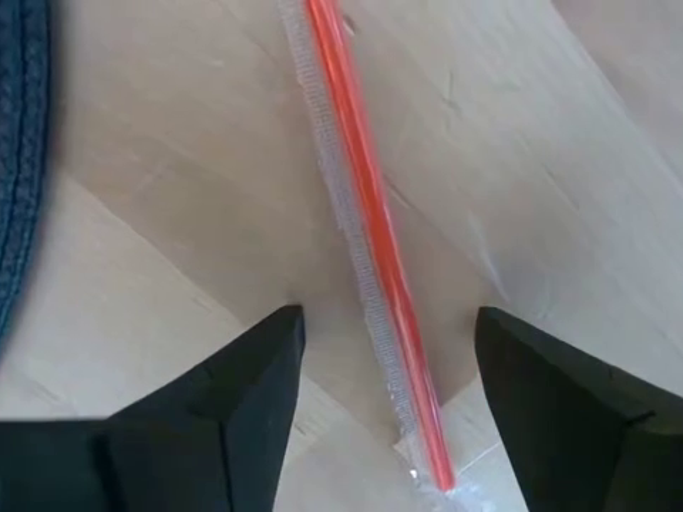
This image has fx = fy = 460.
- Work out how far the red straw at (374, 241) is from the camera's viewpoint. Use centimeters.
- Roughly 11.0 cm.
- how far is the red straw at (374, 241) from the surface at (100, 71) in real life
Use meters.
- Roughly 0.072 m.
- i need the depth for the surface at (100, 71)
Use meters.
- About 0.101 m.
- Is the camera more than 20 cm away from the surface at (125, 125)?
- No
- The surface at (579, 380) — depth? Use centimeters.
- Estimated at 6.7 cm.
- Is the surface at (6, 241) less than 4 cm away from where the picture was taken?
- No
